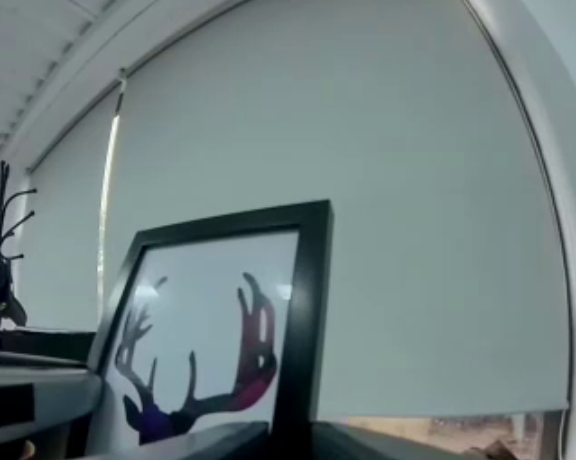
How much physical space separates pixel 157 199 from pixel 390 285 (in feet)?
3.031

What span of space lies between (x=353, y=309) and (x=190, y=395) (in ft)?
1.942

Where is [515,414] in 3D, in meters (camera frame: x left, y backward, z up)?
(-0.538, -0.426, -0.403)

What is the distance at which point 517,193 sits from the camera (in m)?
0.562

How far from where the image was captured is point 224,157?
0.957 metres

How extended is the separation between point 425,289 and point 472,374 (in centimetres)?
23.3

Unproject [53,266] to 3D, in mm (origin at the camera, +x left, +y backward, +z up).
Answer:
(1521, -1451, -169)

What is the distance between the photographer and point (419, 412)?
20.45 inches

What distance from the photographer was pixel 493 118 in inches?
24.75

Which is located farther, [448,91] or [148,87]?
[148,87]

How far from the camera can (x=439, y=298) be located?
57.9 cm

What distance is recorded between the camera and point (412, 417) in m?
0.522

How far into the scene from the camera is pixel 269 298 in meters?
0.130

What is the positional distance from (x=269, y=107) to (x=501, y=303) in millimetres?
903

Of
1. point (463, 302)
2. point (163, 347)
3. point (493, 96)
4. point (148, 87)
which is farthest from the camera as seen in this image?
point (148, 87)

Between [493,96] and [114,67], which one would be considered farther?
[114,67]

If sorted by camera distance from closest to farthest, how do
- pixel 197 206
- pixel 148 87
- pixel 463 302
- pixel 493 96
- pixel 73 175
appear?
1. pixel 463 302
2. pixel 493 96
3. pixel 197 206
4. pixel 148 87
5. pixel 73 175

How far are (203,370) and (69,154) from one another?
2.231 metres

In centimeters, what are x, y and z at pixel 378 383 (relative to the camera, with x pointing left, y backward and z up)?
(-22.4, -57.9, -37.0)

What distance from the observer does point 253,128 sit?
93.5cm

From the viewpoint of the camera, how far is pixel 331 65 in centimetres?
87.7

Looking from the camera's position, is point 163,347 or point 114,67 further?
point 114,67

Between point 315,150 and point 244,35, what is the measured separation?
0.742 meters
